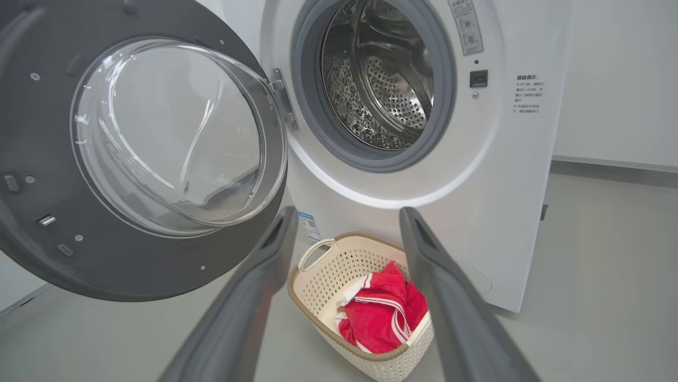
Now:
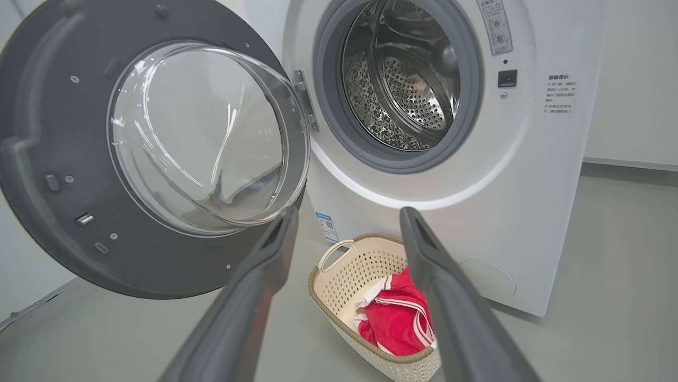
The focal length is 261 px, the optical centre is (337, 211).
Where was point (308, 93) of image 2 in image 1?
[286, 91]
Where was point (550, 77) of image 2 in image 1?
[518, 77]
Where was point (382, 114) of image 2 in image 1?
[365, 113]
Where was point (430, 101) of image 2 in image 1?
[411, 100]
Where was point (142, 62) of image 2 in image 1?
[109, 57]
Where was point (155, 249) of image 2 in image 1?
[124, 250]
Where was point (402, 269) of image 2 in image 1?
[382, 267]
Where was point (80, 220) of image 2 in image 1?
[42, 222]
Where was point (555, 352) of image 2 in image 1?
[530, 347]
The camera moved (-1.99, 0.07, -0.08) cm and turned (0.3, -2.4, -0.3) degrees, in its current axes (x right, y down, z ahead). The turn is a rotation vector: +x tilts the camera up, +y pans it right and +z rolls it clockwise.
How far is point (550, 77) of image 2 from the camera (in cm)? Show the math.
In image 1: (518, 77)
Lens distortion: too large to triangulate
Depth ≈ 29.3 cm
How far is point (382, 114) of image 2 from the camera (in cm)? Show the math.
In image 1: (365, 113)
Lens distortion: small
Corrected for the turn = (365, 113) rotated by (-0.3, 2.4, 0.3) degrees = (377, 114)
Parallax in x = 377 − 382 = -5 px, too small to triangulate
Depth ≈ 52.1 cm
